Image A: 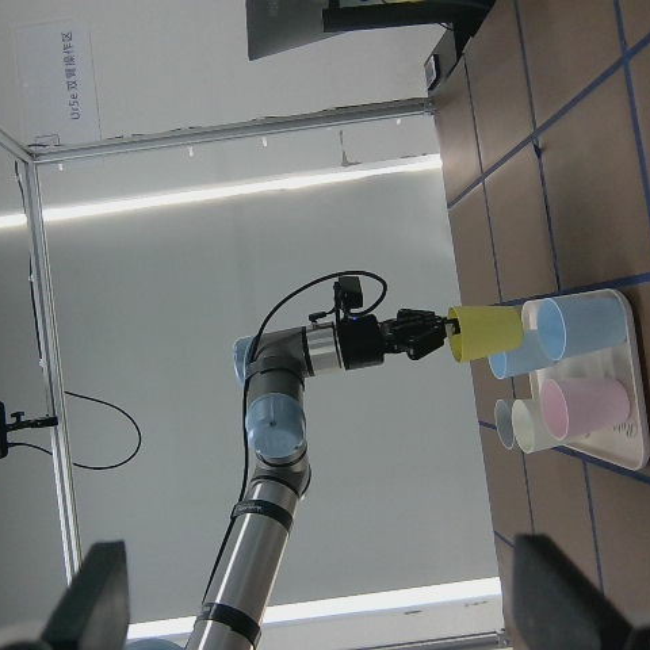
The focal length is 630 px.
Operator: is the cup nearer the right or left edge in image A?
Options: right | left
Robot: right
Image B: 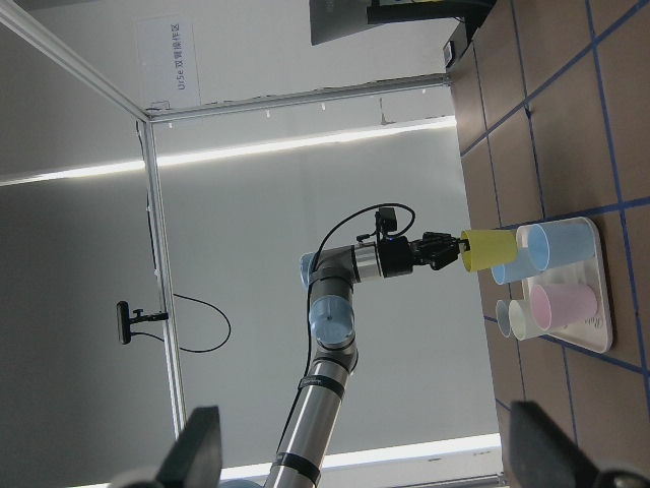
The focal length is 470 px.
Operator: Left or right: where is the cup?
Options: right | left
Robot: right
